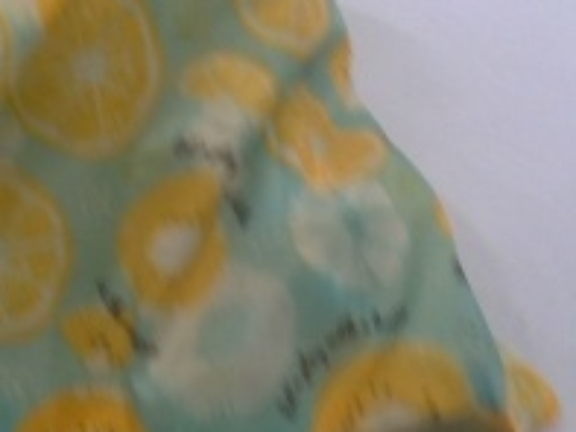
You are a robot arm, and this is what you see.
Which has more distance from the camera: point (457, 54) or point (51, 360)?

Point (457, 54).

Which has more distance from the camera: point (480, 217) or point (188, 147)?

Point (480, 217).

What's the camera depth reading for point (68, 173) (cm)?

20.1cm.

